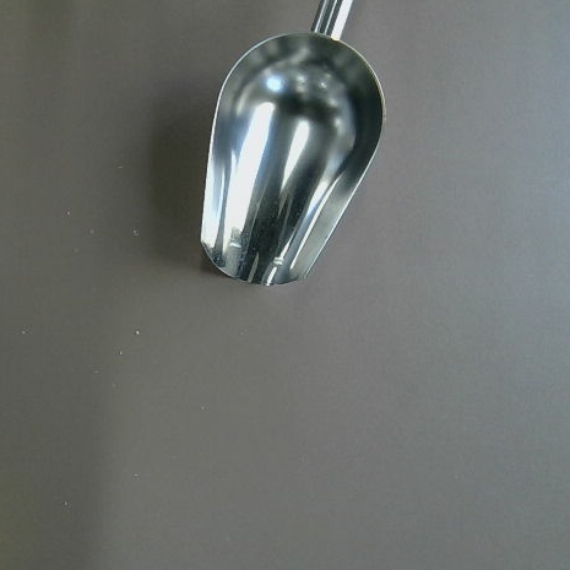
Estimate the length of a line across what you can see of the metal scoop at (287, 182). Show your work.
Physical size ≈ 16.2 cm
Edges: (271, 283), (316, 13)
Size in the image = √((316 - 271)² + (283 - 13)²) = 274 px
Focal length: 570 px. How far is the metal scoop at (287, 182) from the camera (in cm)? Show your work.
Depth = focal length · physical size / size in the image = 570 · 16.2 / 274 = 33.7 cm
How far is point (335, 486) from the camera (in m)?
0.352
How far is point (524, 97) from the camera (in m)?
0.374
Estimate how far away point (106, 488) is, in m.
0.347
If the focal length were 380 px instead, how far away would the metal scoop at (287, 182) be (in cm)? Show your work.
Depth = focal length · physical size / size in the image = 380 · 16.2 / 274 = 22.5 cm
